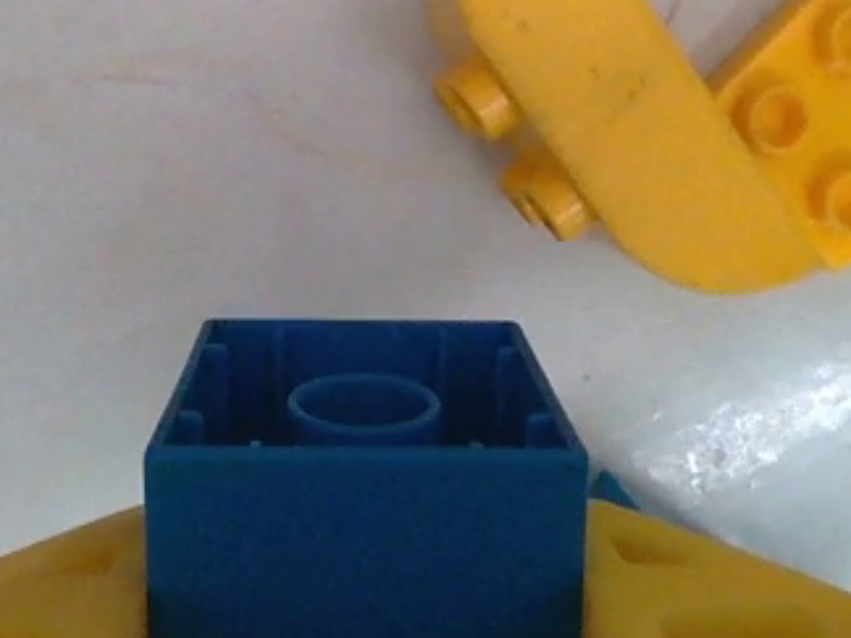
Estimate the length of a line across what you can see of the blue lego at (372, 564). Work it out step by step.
True span ≈ 3.1 cm
Endpoints: (148, 564), (581, 564)
Span in pixels = 581 - 148 = 433 px
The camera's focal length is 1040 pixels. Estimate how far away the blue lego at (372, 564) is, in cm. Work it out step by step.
Depth = focal length · true span / span in pixels = 1040 · 3.1 / 433 = 7.4 cm
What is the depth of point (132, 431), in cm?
15.2
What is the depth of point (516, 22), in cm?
12.0
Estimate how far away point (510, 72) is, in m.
0.120
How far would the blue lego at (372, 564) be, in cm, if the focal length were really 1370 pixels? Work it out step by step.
Depth = focal length · true span / span in pixels = 1370 · 3.1 / 433 = 9.8 cm
